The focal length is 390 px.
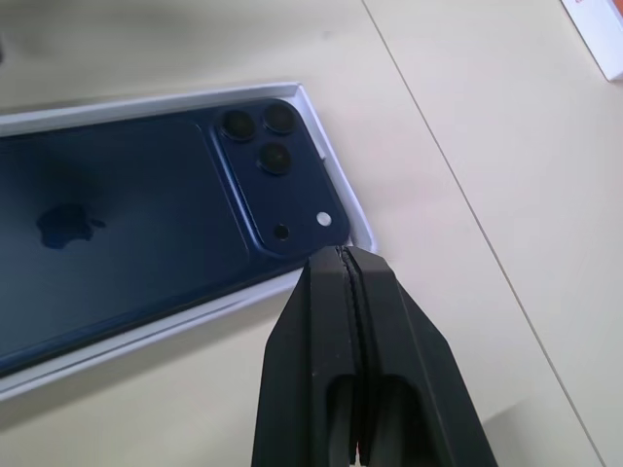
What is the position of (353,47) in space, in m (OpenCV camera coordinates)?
(0.031, -0.122, 0.251)

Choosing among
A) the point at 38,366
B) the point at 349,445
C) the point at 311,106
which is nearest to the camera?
the point at 349,445

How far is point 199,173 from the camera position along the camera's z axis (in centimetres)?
15.7

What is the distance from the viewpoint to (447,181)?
0.785 feet

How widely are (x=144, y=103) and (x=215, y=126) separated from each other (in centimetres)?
3.5

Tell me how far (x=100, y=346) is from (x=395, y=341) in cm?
11.6

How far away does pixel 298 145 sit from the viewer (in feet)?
0.624

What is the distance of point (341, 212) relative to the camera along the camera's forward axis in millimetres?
188

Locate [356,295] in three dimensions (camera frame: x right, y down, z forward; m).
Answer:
(0.009, 0.012, 0.071)

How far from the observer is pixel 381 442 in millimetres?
63

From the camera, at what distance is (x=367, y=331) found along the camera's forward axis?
0.064m

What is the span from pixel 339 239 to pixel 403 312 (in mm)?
112

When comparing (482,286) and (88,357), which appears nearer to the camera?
(88,357)

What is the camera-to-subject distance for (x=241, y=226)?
155 millimetres

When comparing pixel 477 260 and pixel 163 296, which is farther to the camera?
pixel 477 260

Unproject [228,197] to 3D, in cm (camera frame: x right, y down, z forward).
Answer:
(-3.2, -1.4, 15.8)

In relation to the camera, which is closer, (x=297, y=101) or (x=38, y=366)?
(x=38, y=366)

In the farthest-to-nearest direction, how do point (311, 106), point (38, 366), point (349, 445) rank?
point (311, 106) → point (38, 366) → point (349, 445)

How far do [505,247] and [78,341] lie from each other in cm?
23.3

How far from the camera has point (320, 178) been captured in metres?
0.189

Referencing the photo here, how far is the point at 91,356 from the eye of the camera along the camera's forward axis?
0.133 meters

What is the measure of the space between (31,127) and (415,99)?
21.4 centimetres
